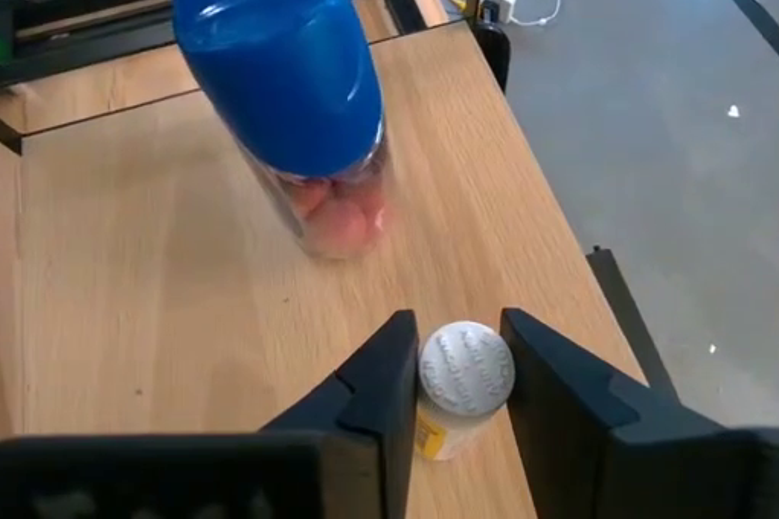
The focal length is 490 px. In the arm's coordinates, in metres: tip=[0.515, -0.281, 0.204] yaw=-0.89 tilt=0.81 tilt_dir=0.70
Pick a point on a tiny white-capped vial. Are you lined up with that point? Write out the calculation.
Tiny white-capped vial: pixel (465, 370)
Where the gripper would land if lowered straight down: (466, 327)
Offset right in the picture ≈ -0.002 m
Offset up in the picture ≈ -0.014 m
Picture right, in the arm's axes = (cos(yaw), sin(yaw)) = (cos(-0.89), sin(-0.89)) = (0.629, -0.777)
Picture up, in the arm's axes = (-sin(yaw), cos(yaw)) = (0.777, 0.629)
Move = offset right · picture right + offset up · picture up = -0.002 · (0.629, -0.777) + (-0.014) · (0.777, 0.629) = (-0.012, -0.007) m
Goal = tip + move = (0.515, -0.281) + (-0.012, -0.007) = (0.503, -0.288) m
Distance to move = √((-0.012)² + (-0.007)²) = 0.014 m
Lined up (within 0.02 m)? 0.014 < 0.02, so yes
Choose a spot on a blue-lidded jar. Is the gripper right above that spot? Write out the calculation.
Blue-lidded jar: pixel (294, 83)
Where the gripper would land if lowered straight down: (466, 327)
Offset right in the picture ≈ -0.036 m
Offset up in the picture ≈ 0.043 m
Picture right, in the arm's axes = (cos(yaw), sin(yaw)) = (cos(-0.89), sin(-0.89)) = (0.629, -0.777)
Picture up, in the arm's axes = (-sin(yaw), cos(yaw)) = (0.777, 0.629)
Move = offset right · picture right + offset up · picture up = -0.036 · (0.629, -0.777) + 0.043 · (0.777, 0.629) = (0.011, 0.055) m
Goal = tip + move = (0.515, -0.281) + (0.011, 0.055) = (0.526, -0.226) m
Distance to move = √(0.011² + 0.055²) = 0.056 m
Lined up (within 0.02 m)? 0.056 ≥ 0.02, so no
